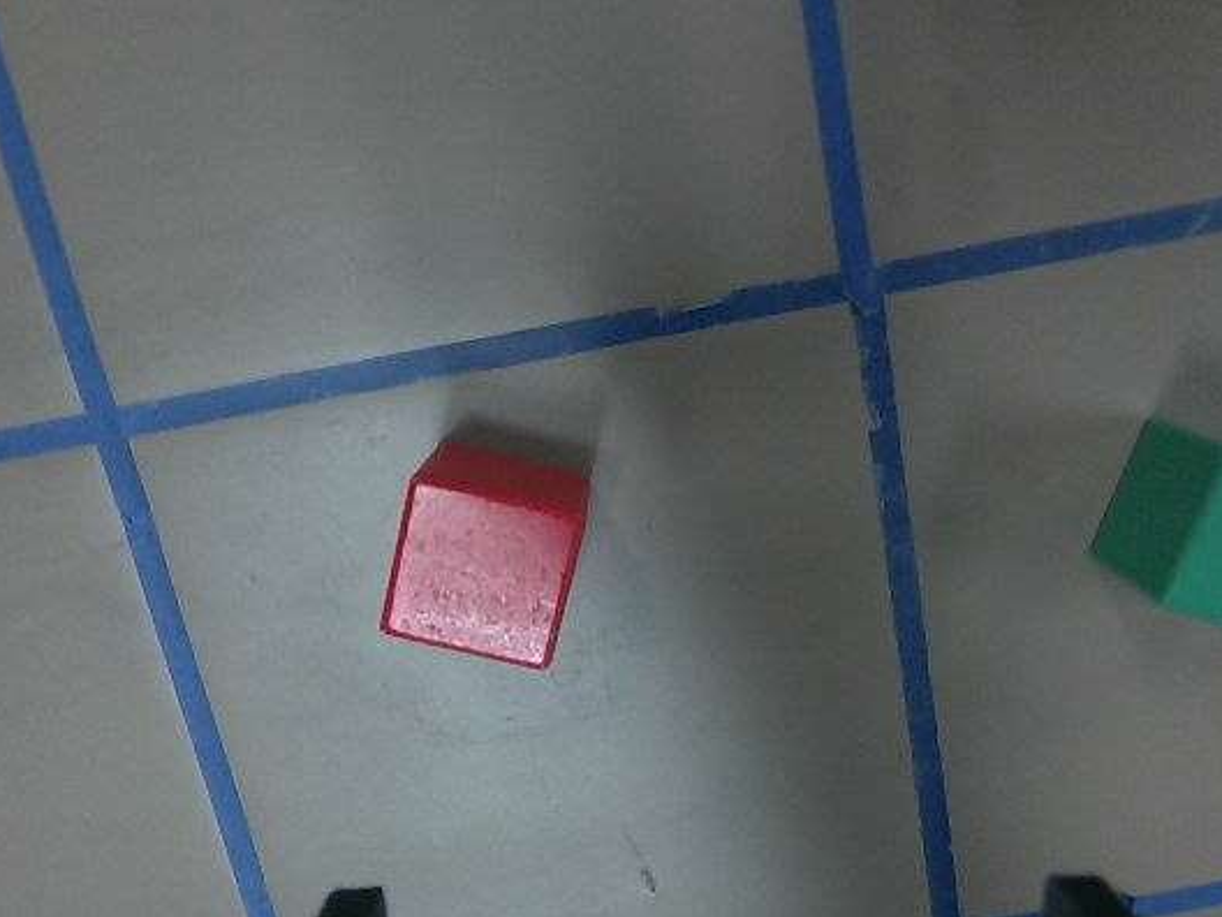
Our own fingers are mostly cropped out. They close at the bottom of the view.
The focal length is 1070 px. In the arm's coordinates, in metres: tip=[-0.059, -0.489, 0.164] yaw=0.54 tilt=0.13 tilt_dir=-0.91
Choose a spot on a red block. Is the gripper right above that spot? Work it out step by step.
Red block: at (491, 522)
Where the gripper would land: (655, 556)
Offset right in the image ≈ -0.046 m
Offset up in the image ≈ 0.025 m
Image right, in the arm's axes = (cos(yaw), sin(yaw)) = (cos(0.54), sin(0.54)) = (0.858, 0.514)
Image up, in the arm's axes = (-sin(yaw), cos(yaw)) = (-0.514, 0.858)
Move = offset right × image right + offset up × image up = -0.046 × (0.858, 0.514) + 0.025 × (-0.514, 0.858) = (-0.052, -0.002) m
Target = tip + move = (-0.059, -0.489) + (-0.052, -0.002) = (-0.111, -0.491) m
Distance to move = √((-0.052)² + (-0.002)²) = 0.052 m
Lined up (within 0.02 m)? 0.052 ≥ 0.02, so no
